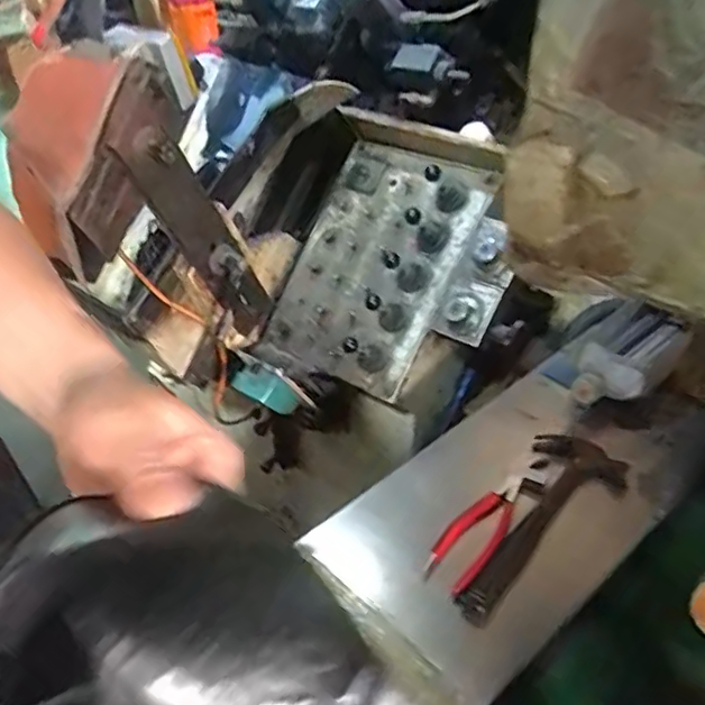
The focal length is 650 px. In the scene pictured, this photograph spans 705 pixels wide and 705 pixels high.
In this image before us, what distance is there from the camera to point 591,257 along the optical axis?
1.028 feet

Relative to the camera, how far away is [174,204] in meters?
0.743

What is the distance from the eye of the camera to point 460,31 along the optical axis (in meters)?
1.127

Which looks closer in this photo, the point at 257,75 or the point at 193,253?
the point at 193,253

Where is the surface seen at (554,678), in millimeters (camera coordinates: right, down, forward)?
(180, 293, 574)

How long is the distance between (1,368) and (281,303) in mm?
674

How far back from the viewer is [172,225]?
0.758 m

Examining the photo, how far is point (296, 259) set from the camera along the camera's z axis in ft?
3.307

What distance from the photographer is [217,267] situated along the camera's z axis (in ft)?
2.751

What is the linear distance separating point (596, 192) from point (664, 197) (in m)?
0.027

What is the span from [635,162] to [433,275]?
0.632 meters

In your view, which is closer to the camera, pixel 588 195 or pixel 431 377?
pixel 588 195

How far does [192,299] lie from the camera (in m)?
0.881

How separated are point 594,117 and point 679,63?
0.125 feet

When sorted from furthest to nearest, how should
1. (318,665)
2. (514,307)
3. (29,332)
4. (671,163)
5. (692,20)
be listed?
(514,307)
(29,332)
(671,163)
(692,20)
(318,665)

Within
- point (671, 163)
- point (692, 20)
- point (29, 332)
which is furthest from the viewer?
point (29, 332)

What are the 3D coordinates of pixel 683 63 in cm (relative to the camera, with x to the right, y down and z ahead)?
(12.0, -10.5, 25.3)

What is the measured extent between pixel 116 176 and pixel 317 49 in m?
0.517

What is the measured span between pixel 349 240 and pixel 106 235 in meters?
0.378

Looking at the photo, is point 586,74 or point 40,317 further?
point 40,317

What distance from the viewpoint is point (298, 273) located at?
1.010 m

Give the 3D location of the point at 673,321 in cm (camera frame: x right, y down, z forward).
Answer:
(39.4, -3.6, 83.1)

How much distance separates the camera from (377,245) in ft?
3.212
